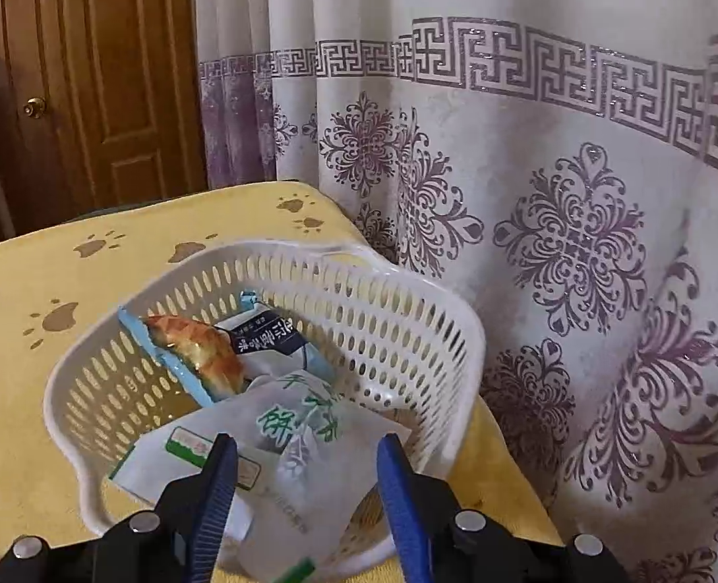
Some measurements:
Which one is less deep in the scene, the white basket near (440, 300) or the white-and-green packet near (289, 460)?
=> the white-and-green packet
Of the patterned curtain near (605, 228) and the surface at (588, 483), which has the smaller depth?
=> the surface at (588, 483)
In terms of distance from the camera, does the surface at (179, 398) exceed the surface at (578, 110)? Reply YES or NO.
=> NO
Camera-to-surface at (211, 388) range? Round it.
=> approximately 15 cm
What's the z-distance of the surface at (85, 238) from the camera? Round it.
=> approximately 41 cm
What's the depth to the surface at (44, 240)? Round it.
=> approximately 41 cm
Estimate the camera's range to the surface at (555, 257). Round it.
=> approximately 28 cm
